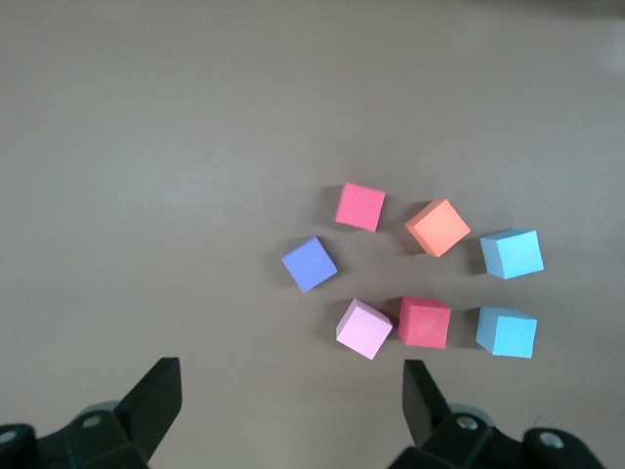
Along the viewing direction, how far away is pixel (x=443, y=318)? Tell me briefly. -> Maybe 569 millimeters.
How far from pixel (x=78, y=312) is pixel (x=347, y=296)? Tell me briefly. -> About 451 millimeters, straight-line.
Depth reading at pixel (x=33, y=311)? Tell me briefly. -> About 630 millimeters.
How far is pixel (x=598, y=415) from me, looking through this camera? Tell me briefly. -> 635 millimeters, roughly.
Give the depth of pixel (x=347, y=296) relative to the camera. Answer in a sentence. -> Pixel (x=347, y=296) sits about 626 millimeters away.
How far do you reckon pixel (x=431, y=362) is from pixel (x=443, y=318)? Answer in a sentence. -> I'd say 111 millimeters.
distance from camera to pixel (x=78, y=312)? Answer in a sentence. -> It's about 630 millimeters away.
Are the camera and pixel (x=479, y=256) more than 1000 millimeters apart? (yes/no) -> No
